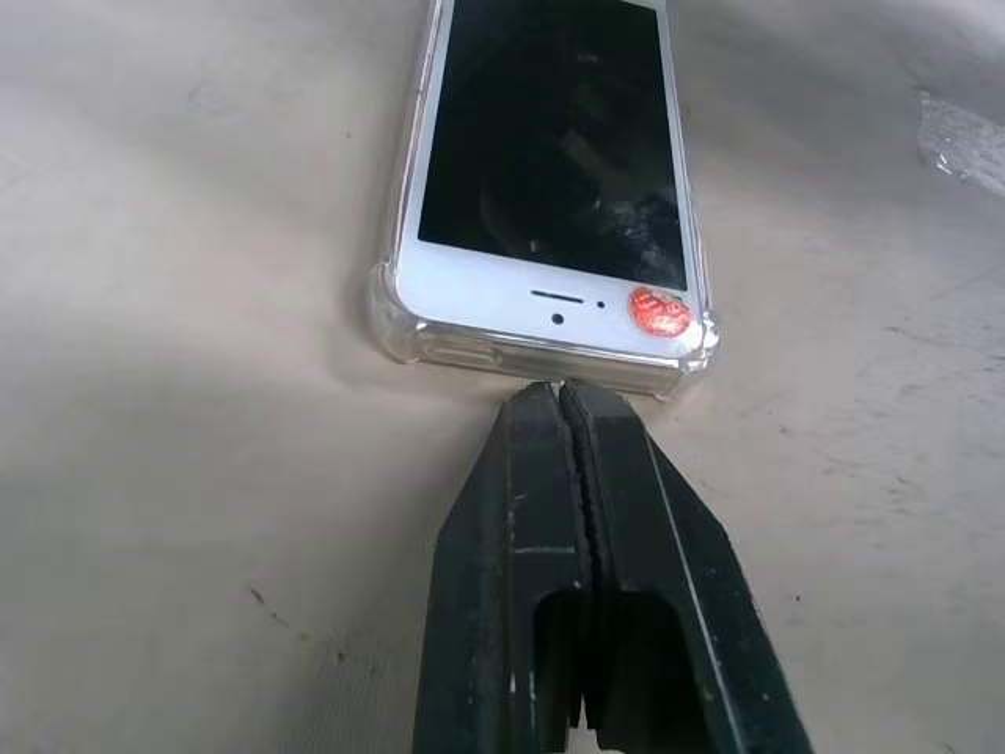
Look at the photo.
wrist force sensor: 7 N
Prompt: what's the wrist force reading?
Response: 7 N

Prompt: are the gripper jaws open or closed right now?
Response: The jaws are closed, with their tips together.

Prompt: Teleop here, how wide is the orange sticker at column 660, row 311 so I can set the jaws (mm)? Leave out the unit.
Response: 11

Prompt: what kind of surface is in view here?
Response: a pale, scuffed flat surface

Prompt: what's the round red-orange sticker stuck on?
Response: the front of the white phone

